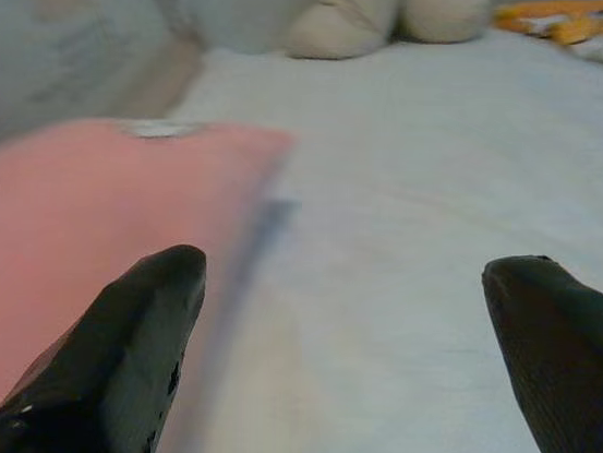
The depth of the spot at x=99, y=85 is 621 millimeters.
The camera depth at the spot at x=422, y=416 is 253 millimeters.
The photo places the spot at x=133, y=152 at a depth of 337 millimeters.
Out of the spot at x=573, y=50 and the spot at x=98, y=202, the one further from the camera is the spot at x=573, y=50.
